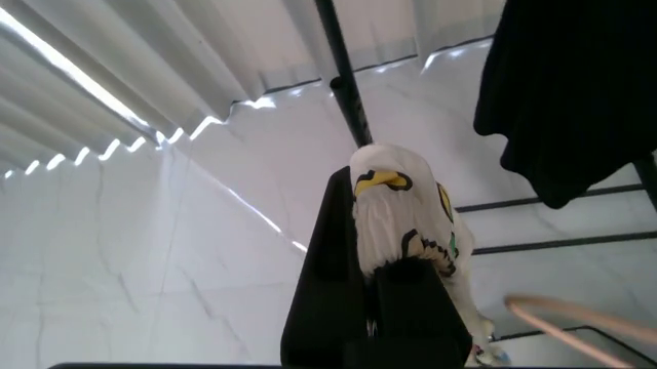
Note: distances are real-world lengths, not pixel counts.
The Euclidean distance from the point at (257, 172) to the point at (56, 128) measures 1.04 m.
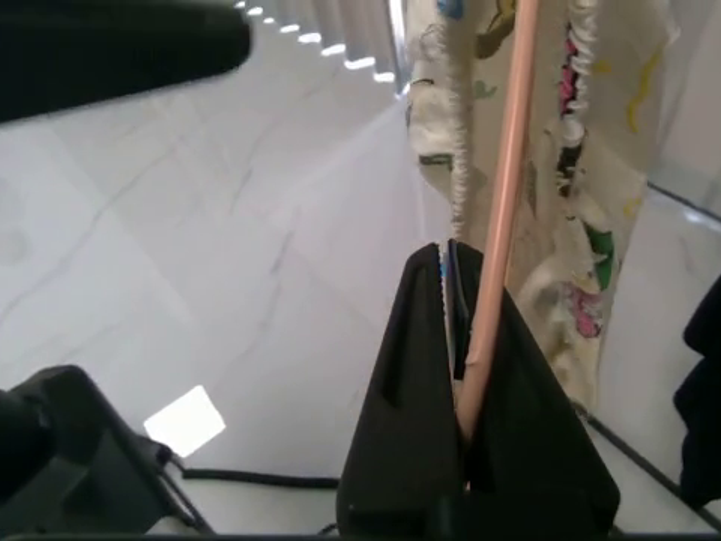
The Euclidean distance from the point at (319, 95) to the point at (706, 175) measures 1.44 m.
